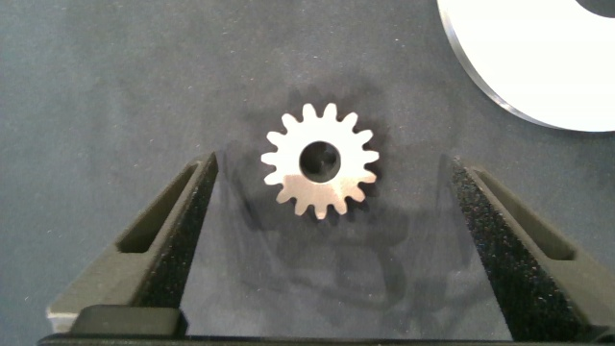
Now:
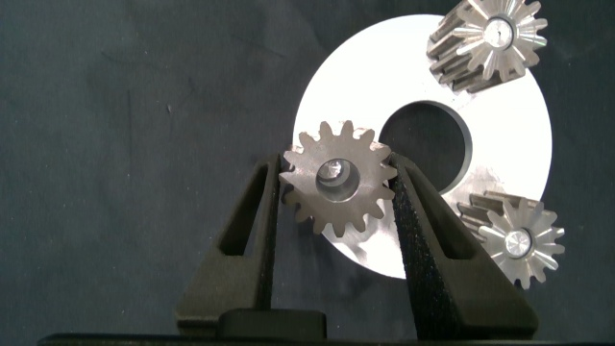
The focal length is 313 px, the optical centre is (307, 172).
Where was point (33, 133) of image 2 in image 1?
out of view
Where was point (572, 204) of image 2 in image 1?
out of view
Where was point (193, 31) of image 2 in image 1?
out of view
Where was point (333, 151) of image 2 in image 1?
moved
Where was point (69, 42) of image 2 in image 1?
out of view
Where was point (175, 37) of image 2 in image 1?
out of view
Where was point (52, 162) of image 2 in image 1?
out of view
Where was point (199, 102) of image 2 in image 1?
out of view
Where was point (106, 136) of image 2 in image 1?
out of view
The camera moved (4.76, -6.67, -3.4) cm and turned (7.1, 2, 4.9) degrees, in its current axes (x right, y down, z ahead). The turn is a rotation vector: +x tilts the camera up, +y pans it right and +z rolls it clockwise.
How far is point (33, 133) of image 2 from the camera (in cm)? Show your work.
Match in image 1: out of view, so can't triangulate
Estimated depth ≈ 16.2 cm
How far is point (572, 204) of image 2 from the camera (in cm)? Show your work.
Match in image 1: out of view, so can't triangulate
Estimated depth ≈ 17.8 cm
